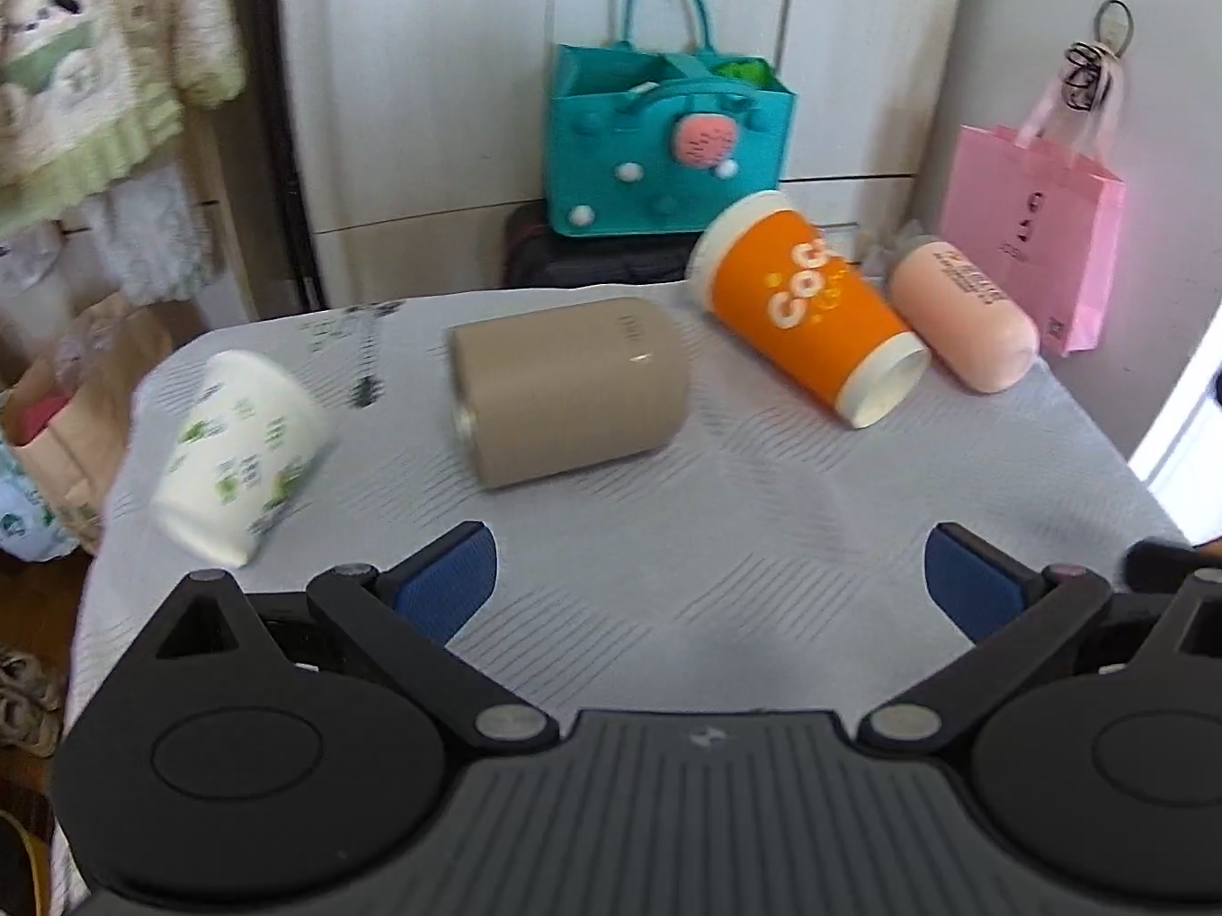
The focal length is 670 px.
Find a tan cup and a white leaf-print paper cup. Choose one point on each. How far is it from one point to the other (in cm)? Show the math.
Tan cup: pixel (557, 390), depth ≈ 27.2 cm
White leaf-print paper cup: pixel (253, 435), depth ≈ 23.9 cm
Gap across the image ≈ 13.3 cm
Depth gap = 27.2 - 23.9 = 3.3 cm
Distance = √(gap across the image² + depth gap²) = √(13.3² + 3.3²) = 13.7 cm
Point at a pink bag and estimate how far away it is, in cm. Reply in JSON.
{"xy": [1037, 212], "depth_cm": 84.6}
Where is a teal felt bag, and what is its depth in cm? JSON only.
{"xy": [652, 138], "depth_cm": 72.3}
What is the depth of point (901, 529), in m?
0.31
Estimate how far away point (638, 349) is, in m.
0.29
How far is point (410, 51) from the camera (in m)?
0.72
